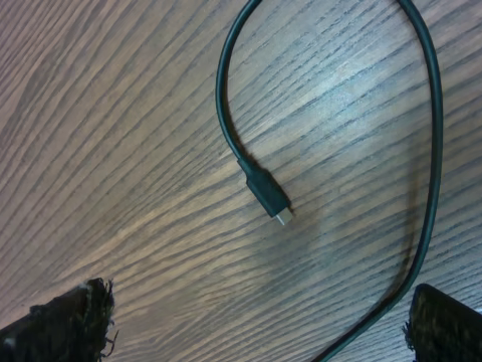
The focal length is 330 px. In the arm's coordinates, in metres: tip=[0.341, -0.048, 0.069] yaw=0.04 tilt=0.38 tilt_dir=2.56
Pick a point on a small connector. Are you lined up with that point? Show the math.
Small connector: at (271, 196)
Where the gripper would land: (314, 217)
Error right in the picture ≈ -0.022 m
Error up in the picture ≈ 0.010 m
Picture right, in the arm's axes = (cos(yaw), sin(yaw)) = (cos(0.04), sin(0.04)) = (0.999, 0.040)
Picture up, in the arm's axes = (-sin(yaw), cos(yaw)) = (-0.040, 0.999)
Move = error right × picture right + error up × picture up = -0.022 × (0.999, 0.040) + 0.010 × (-0.040, 0.999) = (-0.022, 0.009) m
Target = tip + move = (0.341, -0.048) + (-0.022, 0.009) = (0.319, -0.039) m
Length of the move = √((-0.022)² + 0.009²) = 0.024 m
Lined up (within 0.02 m)? 0.024 ≥ 0.02, so no
